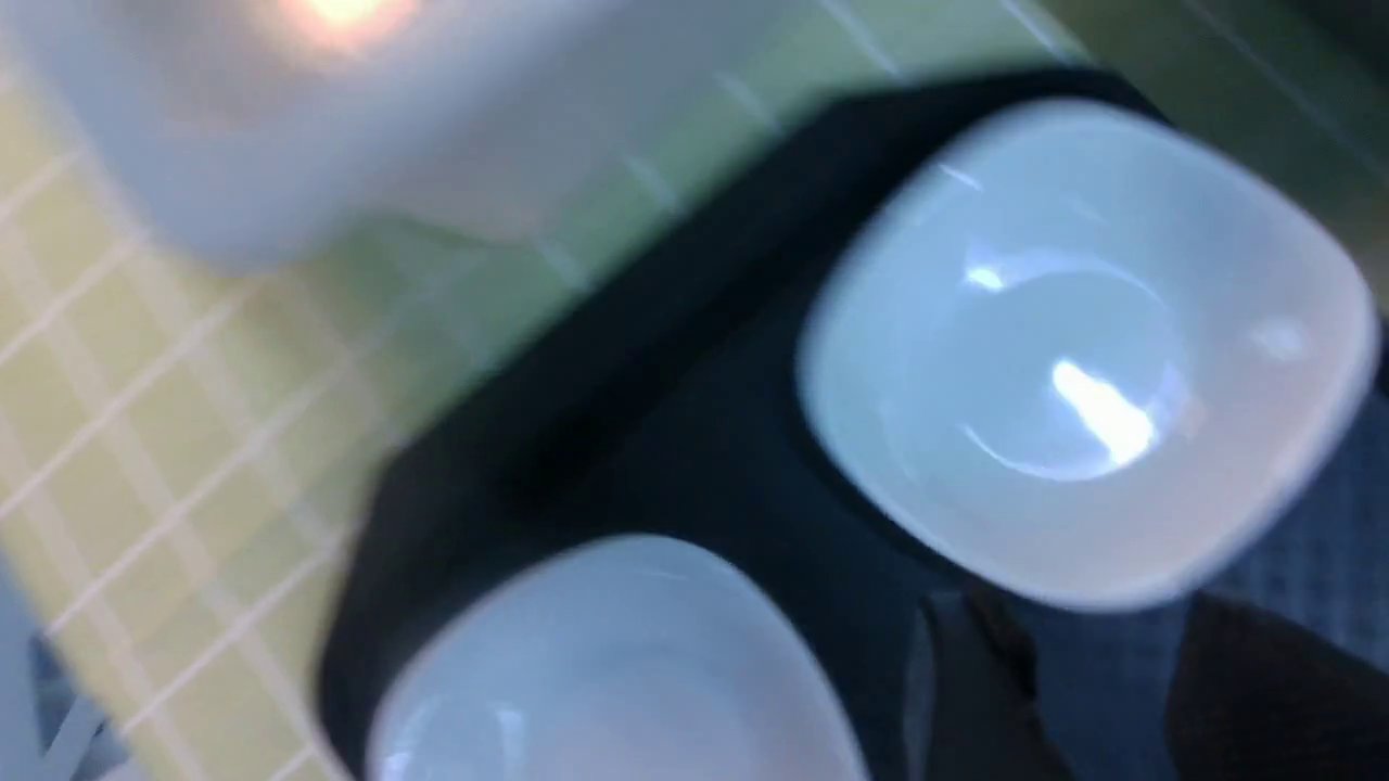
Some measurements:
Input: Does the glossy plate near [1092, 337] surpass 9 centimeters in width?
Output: Yes.
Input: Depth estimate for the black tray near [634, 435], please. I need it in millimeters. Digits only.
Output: 287
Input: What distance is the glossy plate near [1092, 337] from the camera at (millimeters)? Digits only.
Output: 264
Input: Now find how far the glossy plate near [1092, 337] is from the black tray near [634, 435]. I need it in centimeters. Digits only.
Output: 12.9
